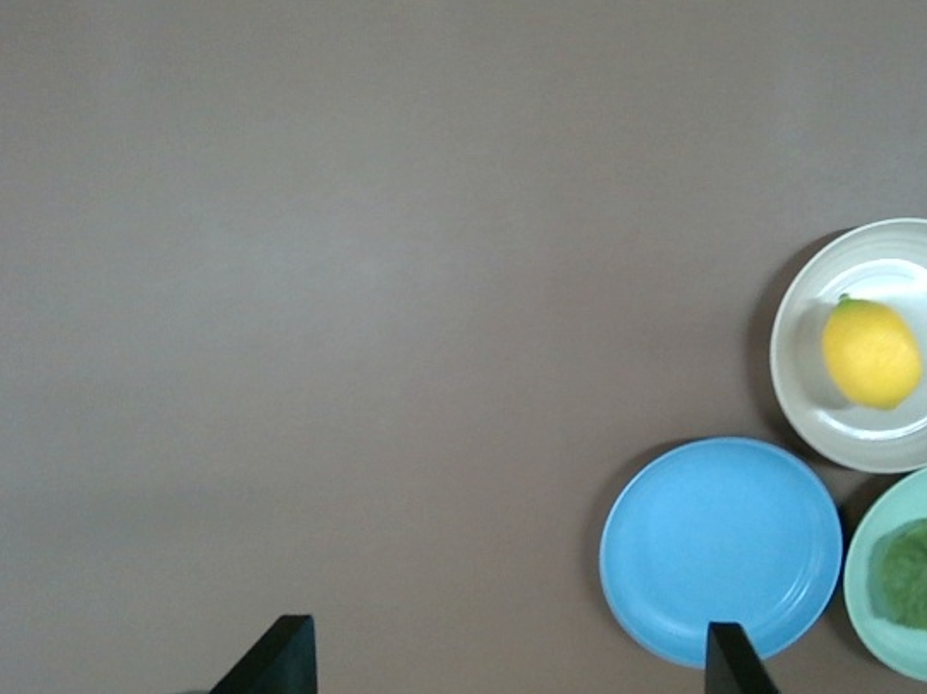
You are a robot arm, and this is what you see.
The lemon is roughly 7 cm across.
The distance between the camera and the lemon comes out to 48 cm.
